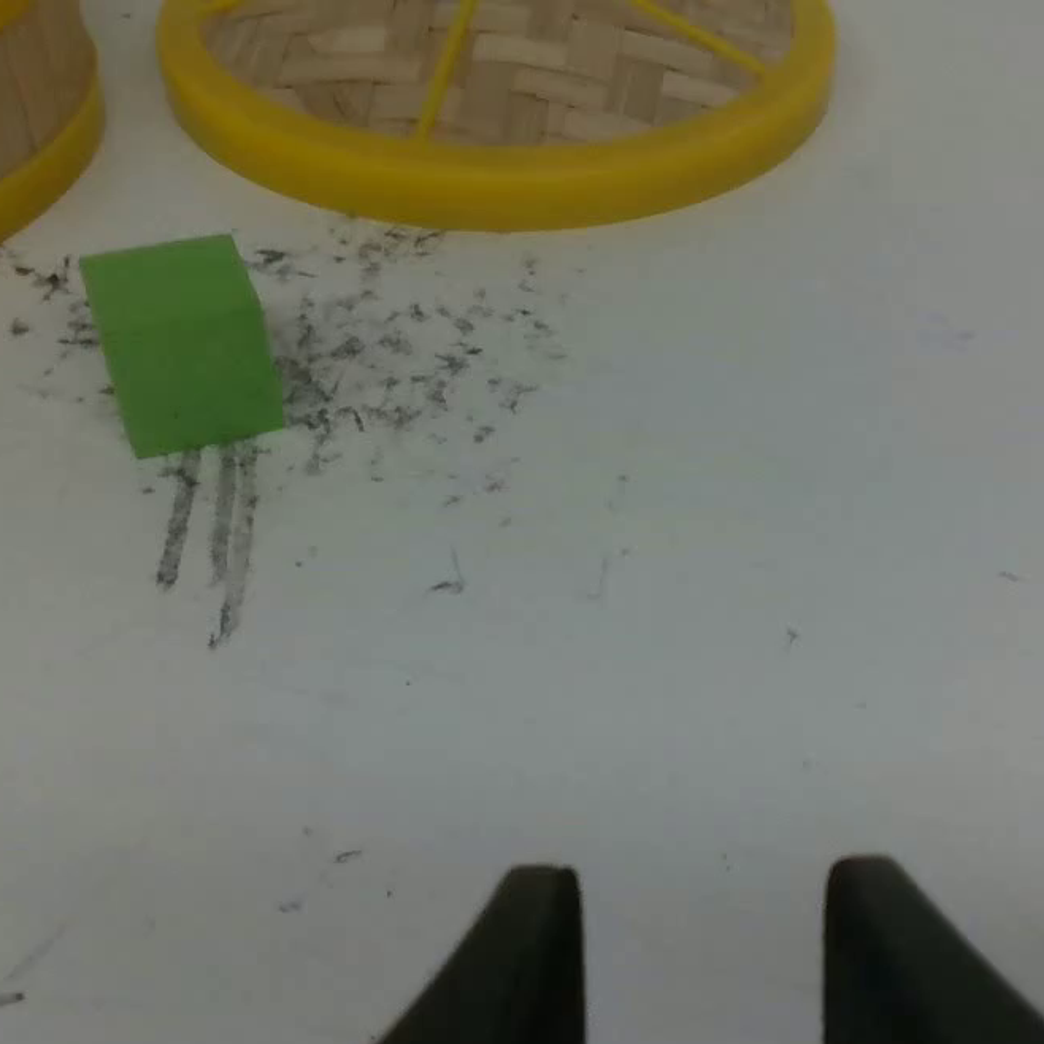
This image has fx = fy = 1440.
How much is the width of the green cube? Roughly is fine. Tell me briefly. About 34 millimeters, judging by the image.
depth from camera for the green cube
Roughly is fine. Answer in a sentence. The green cube sits about 310 millimeters away.
